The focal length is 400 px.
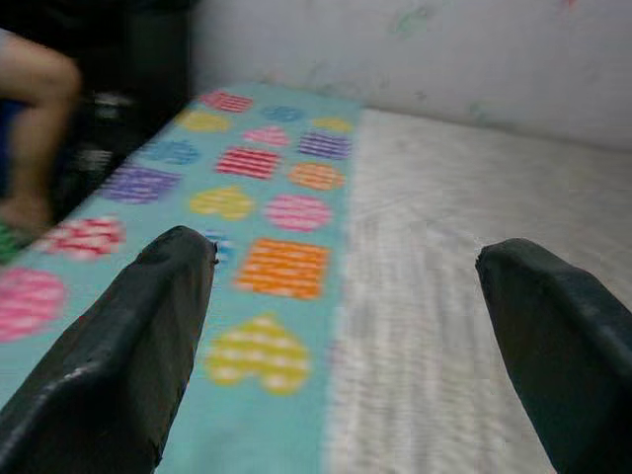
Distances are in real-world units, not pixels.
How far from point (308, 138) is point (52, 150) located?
0.661 meters

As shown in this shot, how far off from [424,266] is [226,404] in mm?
411

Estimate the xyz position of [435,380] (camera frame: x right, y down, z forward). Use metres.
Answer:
(0.155, 0.189, 0.521)

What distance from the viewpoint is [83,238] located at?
2.184 ft

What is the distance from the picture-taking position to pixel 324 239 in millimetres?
742

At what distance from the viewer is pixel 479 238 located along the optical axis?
81.0cm

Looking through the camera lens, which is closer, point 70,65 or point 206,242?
point 206,242

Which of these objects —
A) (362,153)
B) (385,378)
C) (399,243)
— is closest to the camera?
(385,378)

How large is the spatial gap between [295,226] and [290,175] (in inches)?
7.84

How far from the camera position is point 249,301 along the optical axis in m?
0.596

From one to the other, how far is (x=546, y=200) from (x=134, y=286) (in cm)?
109.8

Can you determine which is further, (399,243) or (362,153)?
(362,153)

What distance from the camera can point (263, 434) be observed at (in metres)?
0.437

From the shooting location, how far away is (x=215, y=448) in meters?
0.419

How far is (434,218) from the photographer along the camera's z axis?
850 millimetres

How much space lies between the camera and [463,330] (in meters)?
0.600

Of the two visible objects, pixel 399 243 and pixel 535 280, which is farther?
pixel 399 243

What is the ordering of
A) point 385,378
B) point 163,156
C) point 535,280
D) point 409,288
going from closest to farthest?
point 535,280 < point 385,378 < point 409,288 < point 163,156

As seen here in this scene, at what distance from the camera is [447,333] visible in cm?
59.1

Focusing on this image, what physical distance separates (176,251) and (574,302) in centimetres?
7.4

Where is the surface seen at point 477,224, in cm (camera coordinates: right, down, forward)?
(34.1, -1.9, 85.2)

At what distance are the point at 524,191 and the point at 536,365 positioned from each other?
1066 millimetres

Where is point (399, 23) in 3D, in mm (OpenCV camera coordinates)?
(265, -664, 1275)
